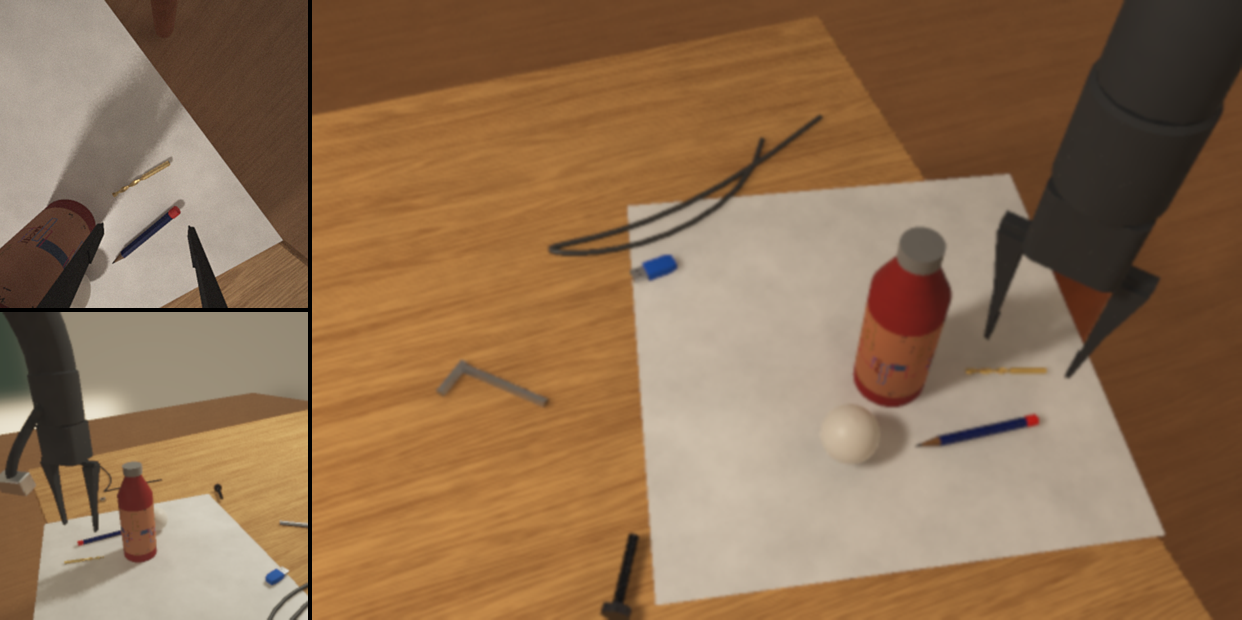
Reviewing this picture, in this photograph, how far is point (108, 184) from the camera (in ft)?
0.583

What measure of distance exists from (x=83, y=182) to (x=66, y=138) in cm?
4.5

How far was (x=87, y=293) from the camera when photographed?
0.618 ft

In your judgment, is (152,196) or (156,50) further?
(156,50)

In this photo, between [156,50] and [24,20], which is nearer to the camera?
[24,20]

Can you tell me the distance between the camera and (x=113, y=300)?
8.73 inches

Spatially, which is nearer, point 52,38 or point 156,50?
point 52,38

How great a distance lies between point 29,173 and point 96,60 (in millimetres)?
125

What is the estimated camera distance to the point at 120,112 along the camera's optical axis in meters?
0.158

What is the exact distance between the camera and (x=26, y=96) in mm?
158

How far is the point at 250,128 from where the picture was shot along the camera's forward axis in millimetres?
911

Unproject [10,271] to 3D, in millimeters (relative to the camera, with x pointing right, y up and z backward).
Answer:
(-85, -70, -109)

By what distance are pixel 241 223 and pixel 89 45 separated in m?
0.214

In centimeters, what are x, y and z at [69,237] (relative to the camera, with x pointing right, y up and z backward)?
(-6.9, -6.8, -14.9)

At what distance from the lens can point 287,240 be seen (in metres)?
1.085

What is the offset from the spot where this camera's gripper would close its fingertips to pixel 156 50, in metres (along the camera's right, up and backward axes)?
(0.019, 0.535, -0.709)

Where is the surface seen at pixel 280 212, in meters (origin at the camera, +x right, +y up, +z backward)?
(0.740, -0.340, -1.034)

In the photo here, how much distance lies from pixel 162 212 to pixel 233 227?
75 mm

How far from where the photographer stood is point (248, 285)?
0.204 metres

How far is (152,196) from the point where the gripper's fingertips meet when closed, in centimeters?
5.3

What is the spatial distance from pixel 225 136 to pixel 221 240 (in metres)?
0.821

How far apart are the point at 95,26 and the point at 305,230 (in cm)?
143.9

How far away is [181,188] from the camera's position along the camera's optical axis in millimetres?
175
